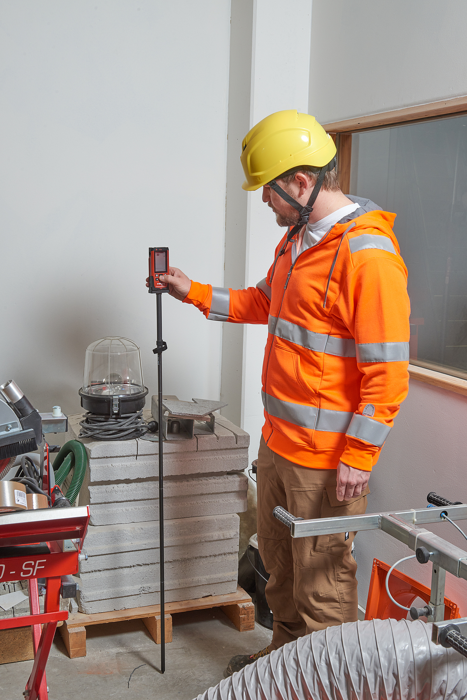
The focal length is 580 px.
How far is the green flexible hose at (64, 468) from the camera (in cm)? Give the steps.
Opposite edges: (82, 444), (65, 496)
Physical span ≈ 20.7 cm
Span in pixels = √((82 − 65)² + (496 − 444)²) = 55 px
Distance = focal length × physical span / span in pixels = 580 × 20.7 / 55 = 218.3 cm
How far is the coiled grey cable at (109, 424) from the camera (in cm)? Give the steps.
Opposite edges: (80, 429), (147, 425)
Physical span ≈ 27.6 cm
Span in pixels = √((147 − 80)² + (429 − 425)²) = 67 px
Distance = focal length × physical span / span in pixels = 580 × 27.6 / 67 = 238.9 cm
